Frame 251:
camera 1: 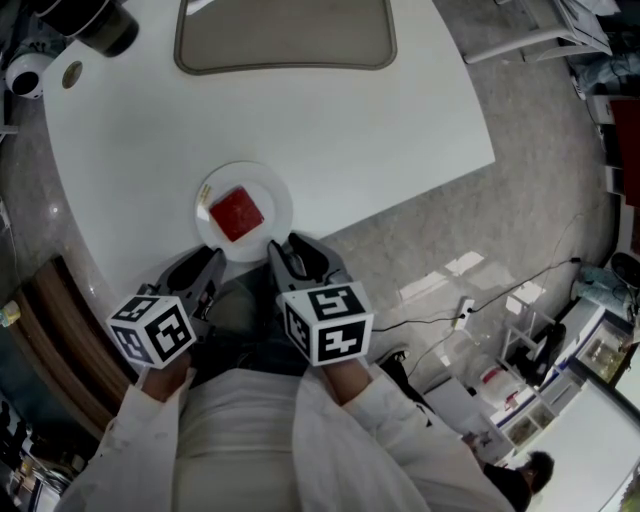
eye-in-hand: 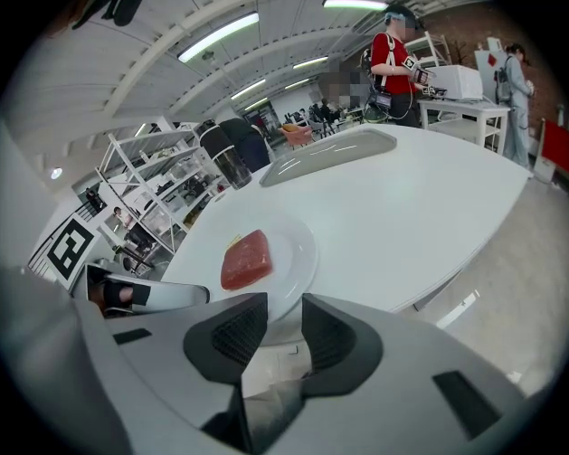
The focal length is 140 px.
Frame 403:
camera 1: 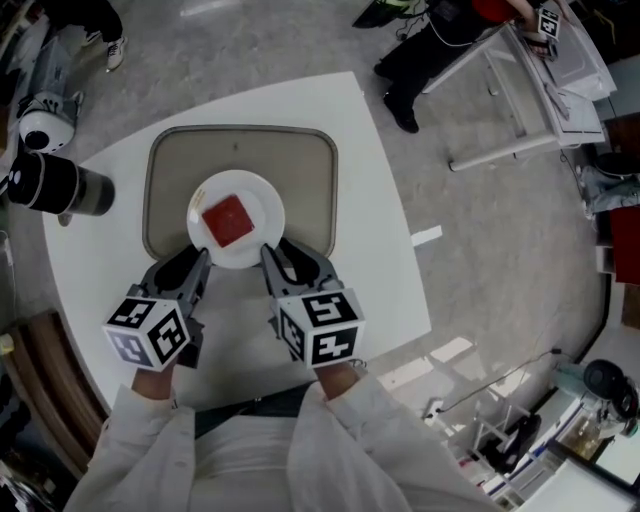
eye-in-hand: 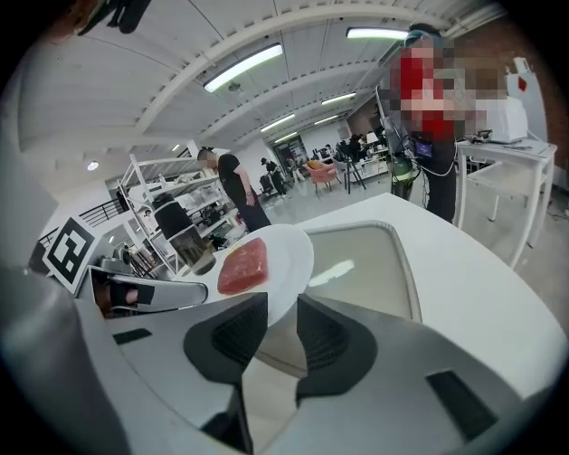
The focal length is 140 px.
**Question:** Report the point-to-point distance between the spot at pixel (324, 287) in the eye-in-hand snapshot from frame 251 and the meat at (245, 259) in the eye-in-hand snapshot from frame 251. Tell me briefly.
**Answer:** Roughly 3.4 inches.

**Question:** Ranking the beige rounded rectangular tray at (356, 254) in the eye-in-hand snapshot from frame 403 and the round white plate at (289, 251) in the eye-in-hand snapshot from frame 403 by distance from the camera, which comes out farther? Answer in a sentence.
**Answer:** The beige rounded rectangular tray is the more distant one.

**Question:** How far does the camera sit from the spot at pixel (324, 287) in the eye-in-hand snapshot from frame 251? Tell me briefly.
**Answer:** About 4.5 inches.

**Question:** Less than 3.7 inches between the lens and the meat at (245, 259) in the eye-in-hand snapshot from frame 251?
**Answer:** nope

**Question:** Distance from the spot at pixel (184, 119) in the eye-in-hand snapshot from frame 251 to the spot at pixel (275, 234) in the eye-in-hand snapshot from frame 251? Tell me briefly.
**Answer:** 198.4 inches

